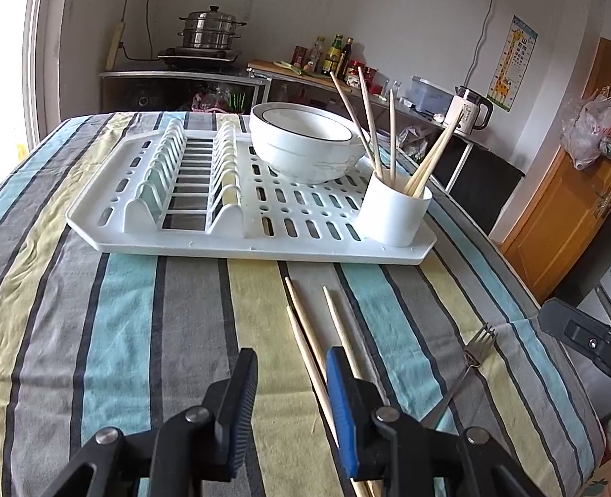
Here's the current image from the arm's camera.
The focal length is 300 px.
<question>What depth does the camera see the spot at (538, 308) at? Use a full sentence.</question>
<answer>Relative to the camera, the spot at (538, 308) sits at a depth of 33.8 centimetres.</answer>
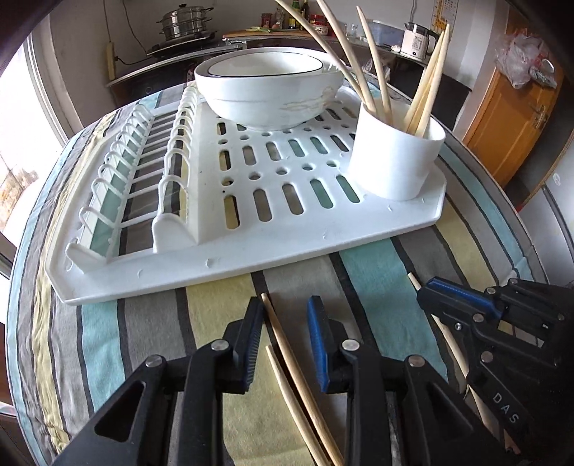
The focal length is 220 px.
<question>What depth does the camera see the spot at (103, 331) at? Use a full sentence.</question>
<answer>Relative to the camera, the spot at (103, 331) sits at a depth of 11.0 centimetres.</answer>
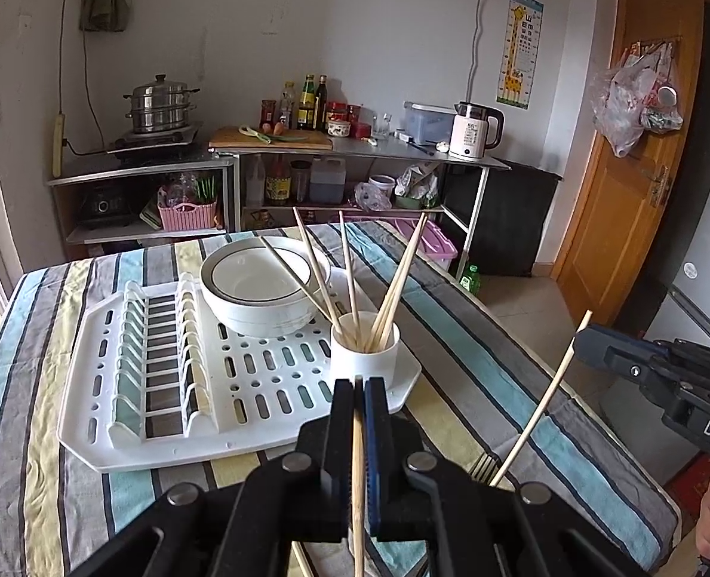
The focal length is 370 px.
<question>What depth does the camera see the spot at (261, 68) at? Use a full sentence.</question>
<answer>Relative to the camera, the spot at (261, 68) sits at a depth of 137.7 centimetres.</answer>
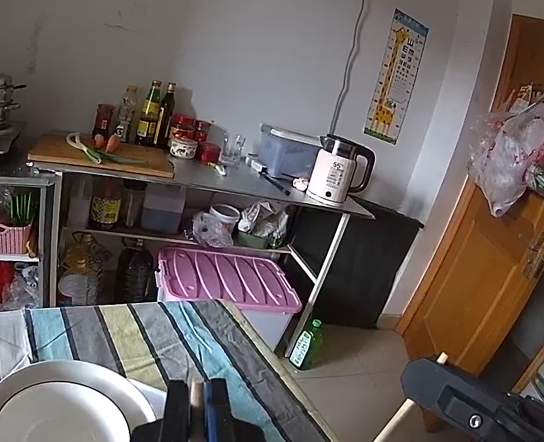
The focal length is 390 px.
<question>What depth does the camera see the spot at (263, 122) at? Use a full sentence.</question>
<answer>Relative to the camera, the spot at (263, 122) sits at a depth of 163.1 centimetres.</answer>
